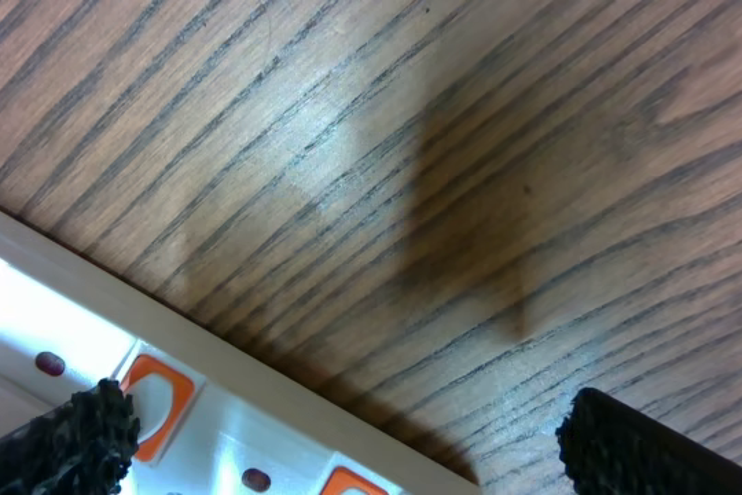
How far should the hand move laterally to line up with the white elongated power strip at (245, 435)?
A) 2.6 cm right B) 2.6 cm left
B) 2.6 cm left
